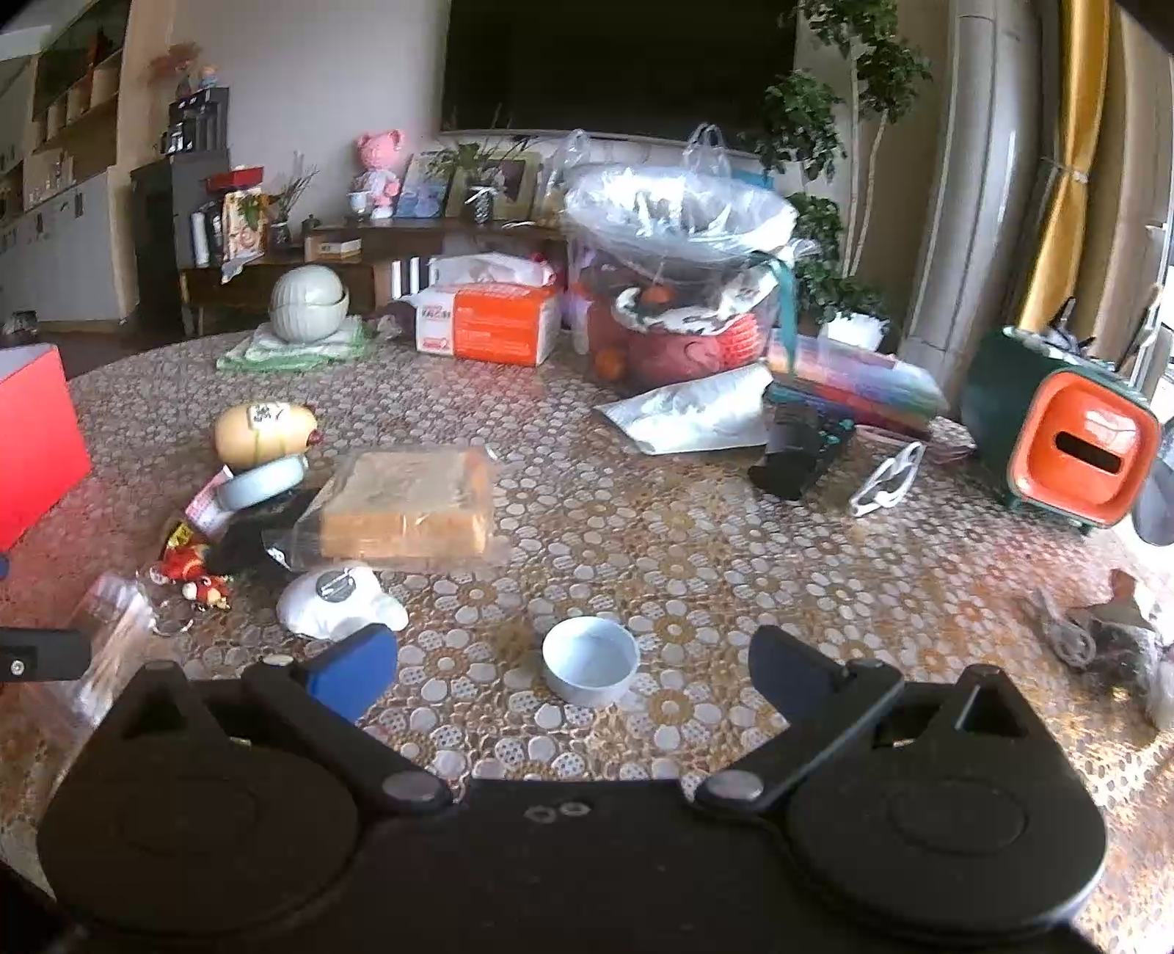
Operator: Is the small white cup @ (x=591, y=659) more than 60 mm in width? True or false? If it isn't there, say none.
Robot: False
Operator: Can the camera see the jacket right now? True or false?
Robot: False
